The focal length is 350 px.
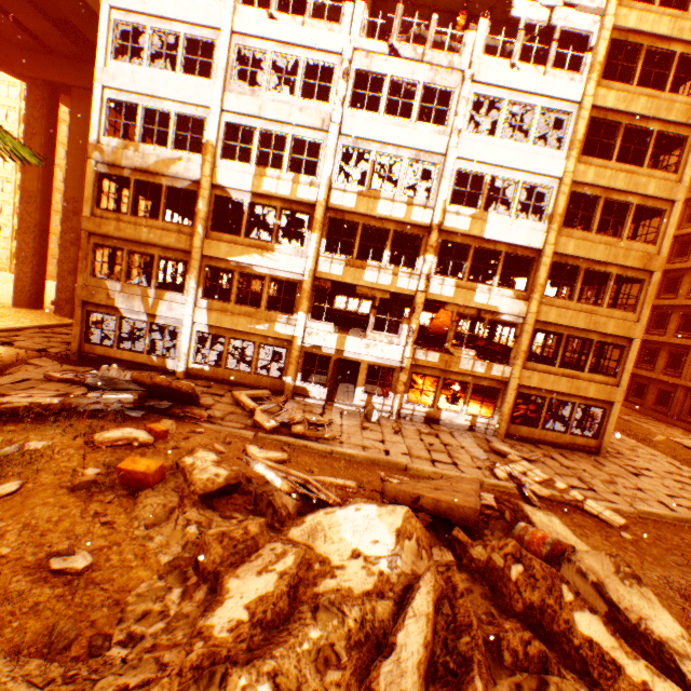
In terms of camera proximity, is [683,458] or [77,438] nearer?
[77,438]

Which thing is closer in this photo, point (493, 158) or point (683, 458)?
point (493, 158)

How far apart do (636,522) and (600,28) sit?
60.7 feet

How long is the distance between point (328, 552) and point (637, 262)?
58.6ft

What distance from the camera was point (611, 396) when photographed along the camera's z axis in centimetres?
1588

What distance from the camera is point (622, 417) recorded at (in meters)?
25.1

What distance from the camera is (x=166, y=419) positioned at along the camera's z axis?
9828 mm

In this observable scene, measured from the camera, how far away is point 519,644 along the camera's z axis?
144 inches

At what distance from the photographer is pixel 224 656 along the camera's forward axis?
3.13m

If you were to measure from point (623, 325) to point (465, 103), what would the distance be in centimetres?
1181

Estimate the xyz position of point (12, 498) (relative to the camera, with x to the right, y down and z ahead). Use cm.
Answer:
(-529, 243, 549)

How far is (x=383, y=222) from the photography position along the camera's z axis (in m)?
15.1

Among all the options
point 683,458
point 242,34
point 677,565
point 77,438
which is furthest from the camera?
point 683,458

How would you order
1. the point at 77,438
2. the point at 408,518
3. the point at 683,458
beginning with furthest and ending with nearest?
the point at 683,458 → the point at 77,438 → the point at 408,518

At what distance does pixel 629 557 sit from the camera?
855 centimetres

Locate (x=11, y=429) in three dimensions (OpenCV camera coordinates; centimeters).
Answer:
(-785, 197, 812)

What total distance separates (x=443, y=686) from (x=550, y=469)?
12300 mm

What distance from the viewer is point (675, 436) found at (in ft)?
74.3

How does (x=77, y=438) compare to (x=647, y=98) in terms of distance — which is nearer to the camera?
(x=77, y=438)

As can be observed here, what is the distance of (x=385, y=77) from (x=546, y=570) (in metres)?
17.2

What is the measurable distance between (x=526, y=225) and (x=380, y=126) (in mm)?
7528

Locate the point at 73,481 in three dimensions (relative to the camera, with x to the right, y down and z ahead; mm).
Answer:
(-4682, 2336, 5957)

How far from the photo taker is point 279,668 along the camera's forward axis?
3.09 m
